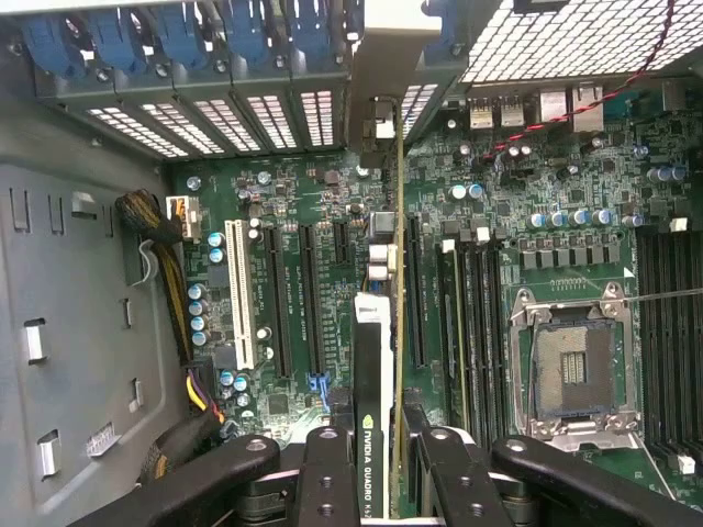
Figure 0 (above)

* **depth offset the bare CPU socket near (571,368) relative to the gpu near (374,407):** 0.13 m.
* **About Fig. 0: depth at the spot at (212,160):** 0.26 m.
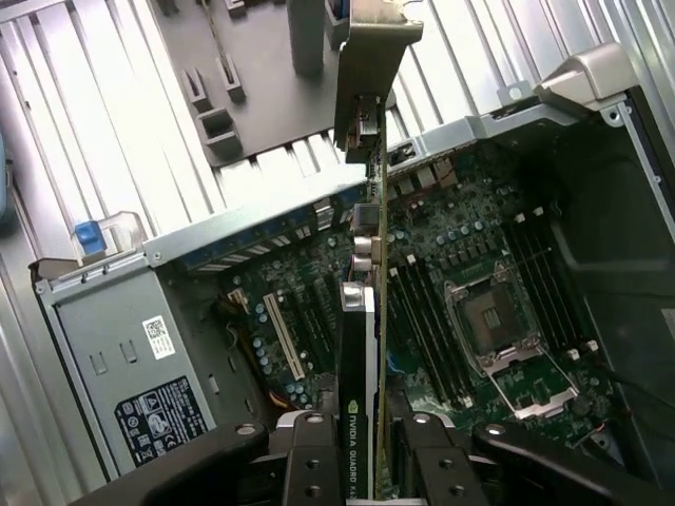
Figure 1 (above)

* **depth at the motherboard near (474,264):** 0.42 m.
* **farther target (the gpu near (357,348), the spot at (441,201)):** The spot at (441,201).
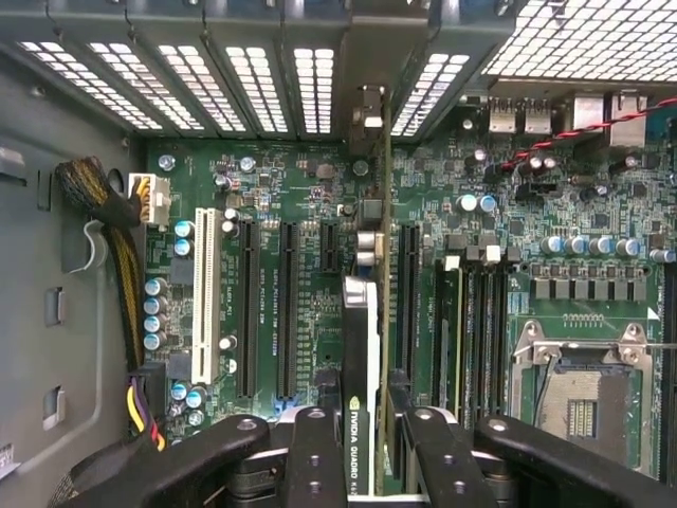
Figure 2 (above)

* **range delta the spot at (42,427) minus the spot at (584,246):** -0.07 m.
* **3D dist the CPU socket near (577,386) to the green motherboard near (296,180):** 0.18 m.
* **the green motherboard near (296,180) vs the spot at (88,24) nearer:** The spot at (88,24).
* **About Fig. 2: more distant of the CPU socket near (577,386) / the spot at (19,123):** The CPU socket near (577,386).
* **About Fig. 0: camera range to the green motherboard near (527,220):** 0.26 m.
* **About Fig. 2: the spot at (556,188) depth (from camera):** 0.21 m.
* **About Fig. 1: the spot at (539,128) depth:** 0.31 m.
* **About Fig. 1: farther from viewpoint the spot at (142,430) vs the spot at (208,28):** The spot at (208,28).
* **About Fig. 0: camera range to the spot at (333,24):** 0.14 m.
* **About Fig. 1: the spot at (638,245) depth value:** 0.31 m.
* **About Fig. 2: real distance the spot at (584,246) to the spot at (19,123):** 0.25 m.
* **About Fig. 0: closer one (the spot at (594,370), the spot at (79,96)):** The spot at (79,96).
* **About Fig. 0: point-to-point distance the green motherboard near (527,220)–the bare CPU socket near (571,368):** 0.10 m.
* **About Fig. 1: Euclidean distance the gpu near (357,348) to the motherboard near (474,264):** 0.31 m.
